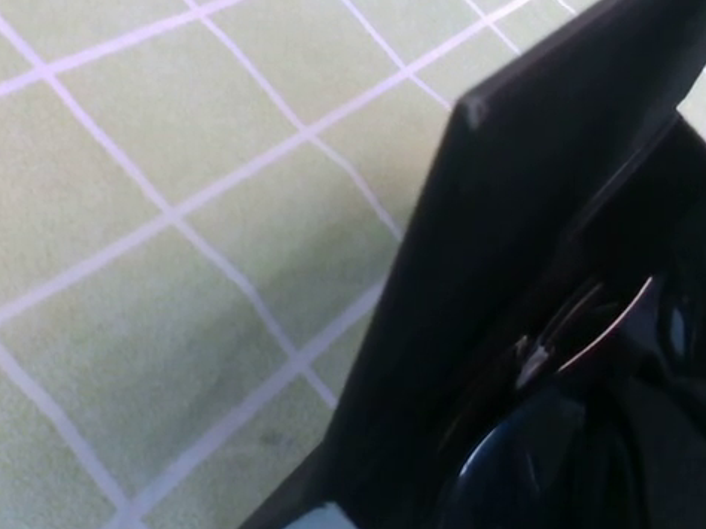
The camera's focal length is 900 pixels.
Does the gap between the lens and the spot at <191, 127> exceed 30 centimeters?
no

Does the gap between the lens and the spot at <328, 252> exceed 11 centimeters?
yes

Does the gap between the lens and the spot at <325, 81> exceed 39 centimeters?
no

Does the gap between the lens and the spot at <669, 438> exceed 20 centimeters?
no

